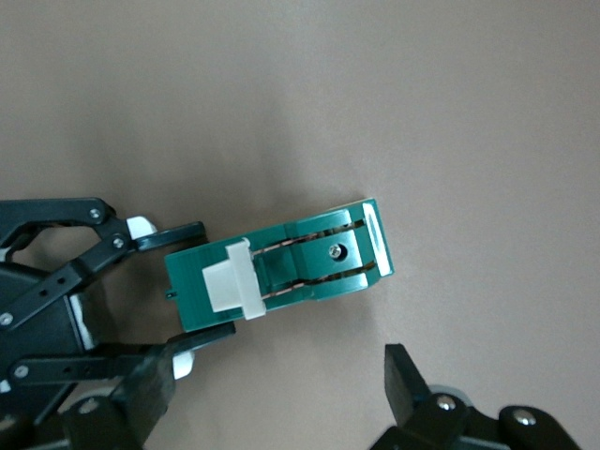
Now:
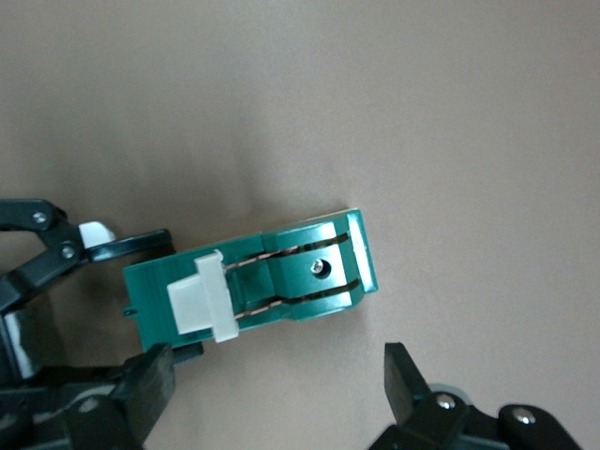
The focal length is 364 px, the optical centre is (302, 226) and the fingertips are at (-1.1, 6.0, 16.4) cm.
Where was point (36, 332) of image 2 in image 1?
[93, 312]
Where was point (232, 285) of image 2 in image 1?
[259, 269]
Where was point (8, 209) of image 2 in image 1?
[70, 206]
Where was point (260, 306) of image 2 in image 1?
[285, 287]
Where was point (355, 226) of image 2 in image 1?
[371, 214]
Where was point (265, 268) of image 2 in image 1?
[288, 253]
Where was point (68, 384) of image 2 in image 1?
[122, 356]
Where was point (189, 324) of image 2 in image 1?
[222, 304]
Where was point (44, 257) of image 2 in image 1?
[99, 247]
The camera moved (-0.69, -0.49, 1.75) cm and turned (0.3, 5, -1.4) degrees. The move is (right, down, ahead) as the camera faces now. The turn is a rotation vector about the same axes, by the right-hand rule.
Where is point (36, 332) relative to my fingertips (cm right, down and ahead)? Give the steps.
In image 1: (93, 312)
Lens distortion: small
Corrected for the turn = (93, 312) rotated by (-0.3, -5, 1.4) degrees = (46, 313)
Parallax in y = 313 - 332 = -19 px
Pixels from centre = 313 - 226 = 87 px
Depth = (focal length · move down - pixels from centre · move ahead) / parallax = (364 · (-0.49) - 87 · 1.75) / (-19) = (-178.36 - 152.25) / (-19) = -330.61 / (-19) = 17.4 cm
Right of the camera ≈ -12.9 cm
Down from the camera ≈ 5.1 cm
Offset = (right, down, depth) - fingertips = (-12.9, 5.1, 17.4) - (-1.1, 6.0, 16.4) = (-11.8, -0.9, 1.0) cm
Would closing now pinch that exact spot? no
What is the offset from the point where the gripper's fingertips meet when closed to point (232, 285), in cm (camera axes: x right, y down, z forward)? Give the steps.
In image 1: (259, 269)
Lens distortion: small
Corrected for the turn = (259, 269) rotated by (-0.3, -5, 1.4) degrees = (225, 270)
Parallax in y = 270 - 285 = -15 px
Pixels from centre = 270 - 226 = 44 px
Depth = (focal length · move down - pixels from centre · move ahead) / parallax = (364 · (-0.49) - 44 · 1.75) / (-15) = (-178.36 - 77) / (-15) = -255.36 / (-15) = 17.0 cm
Right of the camera = (x - centre x) · depth / focal length = (232 - 302) · 17.0 / 364 = -3.3 cm
Down from the camera = (y - centre y) · depth / focal length = (285 - 226) · 17.0 / 364 = 2.8 cm
Offset = (right, down, depth) - fingertips = (-3.3, 2.8, 17.0) - (-1.1, 6.0, 16.4) = (-2.2, -3.2, 0.6) cm
Would closing now pinch that exact spot? no
